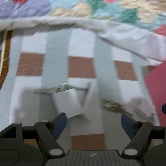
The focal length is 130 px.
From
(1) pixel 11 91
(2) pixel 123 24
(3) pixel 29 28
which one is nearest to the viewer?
(1) pixel 11 91

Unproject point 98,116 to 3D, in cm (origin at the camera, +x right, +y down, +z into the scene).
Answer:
(3.3, 7.5, 27.6)

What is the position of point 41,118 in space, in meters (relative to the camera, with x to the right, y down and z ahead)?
(-0.086, 0.073, 0.246)

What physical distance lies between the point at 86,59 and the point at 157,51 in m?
0.249

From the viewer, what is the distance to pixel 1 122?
0.219m

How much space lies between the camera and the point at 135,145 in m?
0.063

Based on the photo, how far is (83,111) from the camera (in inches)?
10.70

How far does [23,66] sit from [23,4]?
150 mm

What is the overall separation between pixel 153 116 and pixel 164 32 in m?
0.265

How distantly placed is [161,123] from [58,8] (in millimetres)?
396

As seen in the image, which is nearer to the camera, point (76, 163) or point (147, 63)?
point (76, 163)

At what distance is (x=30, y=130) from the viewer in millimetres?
86

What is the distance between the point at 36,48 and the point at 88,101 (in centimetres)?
19.4

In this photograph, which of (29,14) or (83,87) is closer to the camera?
(29,14)

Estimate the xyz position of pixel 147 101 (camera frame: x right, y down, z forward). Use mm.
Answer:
(168, 47, 302)

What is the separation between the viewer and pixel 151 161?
0.152ft

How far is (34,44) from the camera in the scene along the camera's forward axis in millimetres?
312

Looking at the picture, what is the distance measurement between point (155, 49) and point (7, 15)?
0.436m

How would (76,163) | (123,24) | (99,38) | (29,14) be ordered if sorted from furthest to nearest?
(99,38)
(123,24)
(29,14)
(76,163)

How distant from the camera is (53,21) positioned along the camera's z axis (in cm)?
27.2

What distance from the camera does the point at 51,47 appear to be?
1.077ft

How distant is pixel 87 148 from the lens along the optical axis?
0.771 ft
